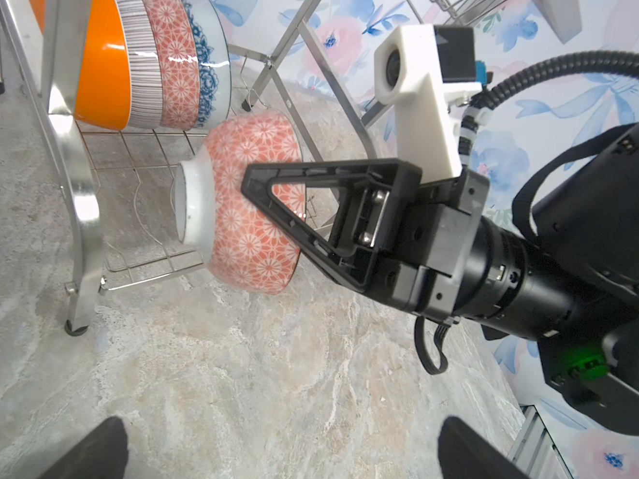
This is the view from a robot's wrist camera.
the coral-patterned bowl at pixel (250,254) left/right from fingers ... left by 0.018 meters
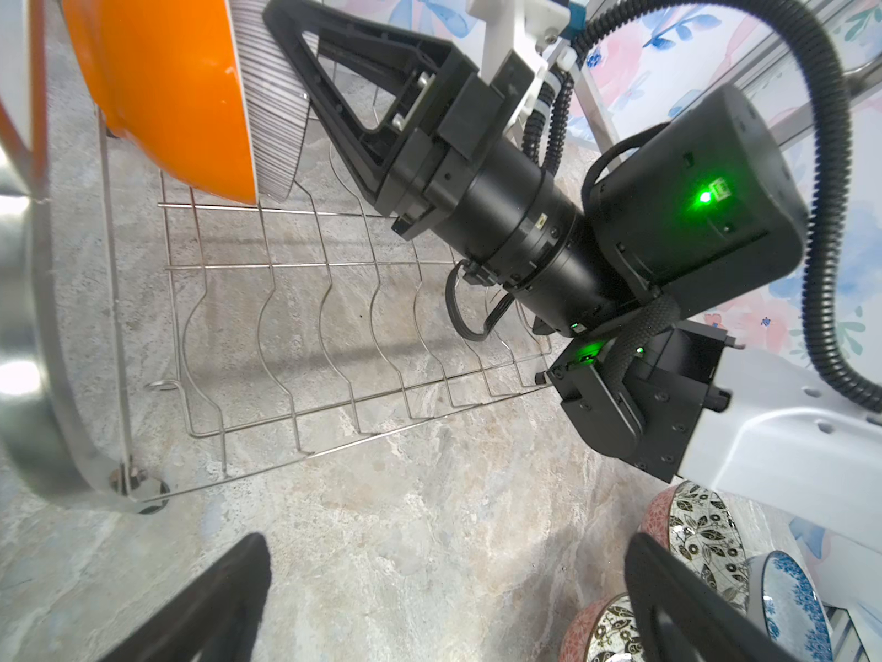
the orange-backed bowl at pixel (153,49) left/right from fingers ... left by 0.115 meters
